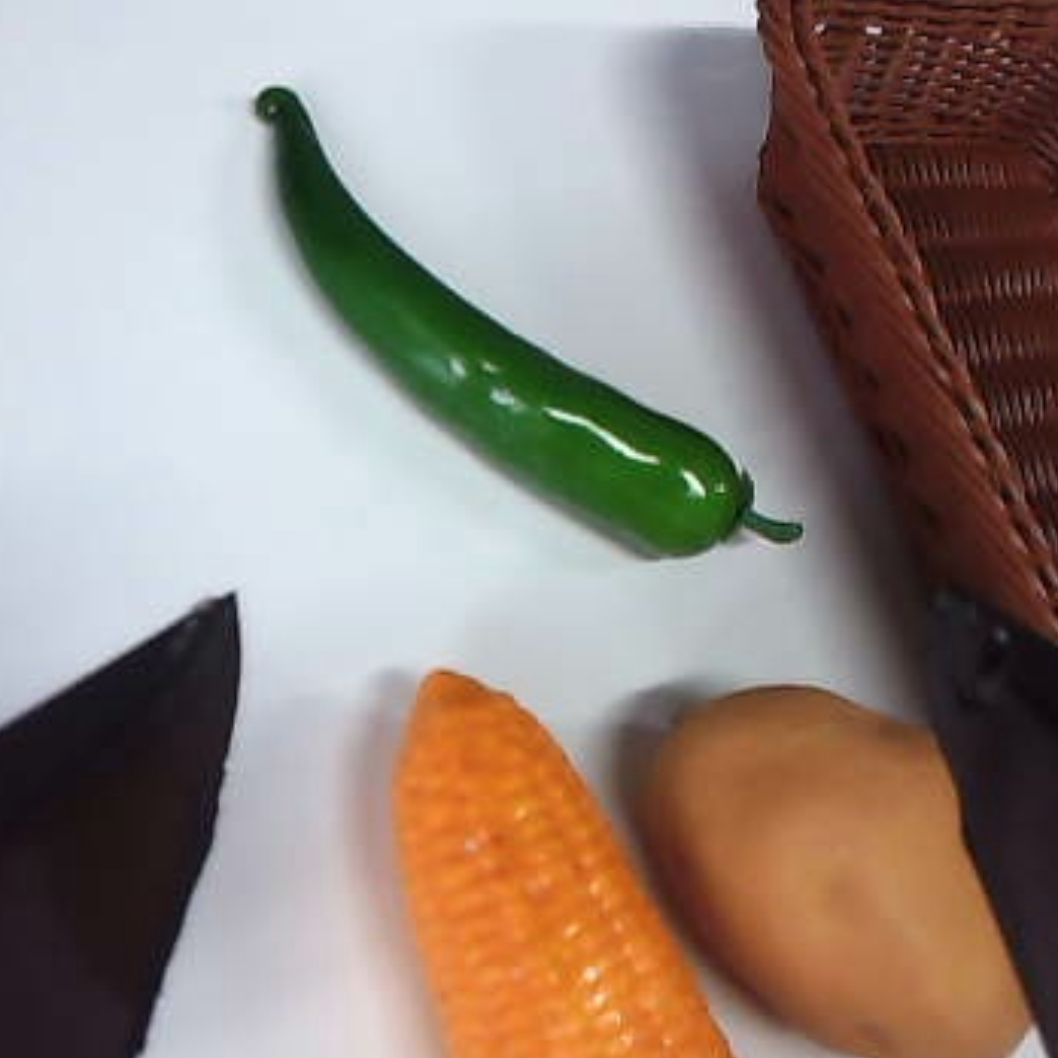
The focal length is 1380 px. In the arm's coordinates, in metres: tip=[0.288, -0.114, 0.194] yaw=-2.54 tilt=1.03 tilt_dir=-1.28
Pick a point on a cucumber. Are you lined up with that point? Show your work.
Cucumber: pixel (497, 369)
Where the gripper would land if lowered vertically: (175, 971)
Error right in the picture: about 0.046 m
Error up in the picture: about 0.129 m
Picture right, in the arm's axes = (cos(yaw), sin(yaw)) = (cos(-2.54), sin(-2.54)) = (-0.824, -0.566)
Picture up, in the arm's axes = (-sin(yaw), cos(yaw)) = (0.566, -0.824)
Move = error right * picture right + error up * picture up = 0.046 * (-0.824, -0.566) + 0.129 * (0.566, -0.824) = (0.035, -0.132) m
New position = tip + move = (0.288, -0.114) + (0.035, -0.132) = (0.323, -0.246) m
Distance to move = sqrt(0.035^2 + (-0.132)^2) = 0.137 m
Lined up (within 0.02 m)? 0.137 >= 0.02, so no
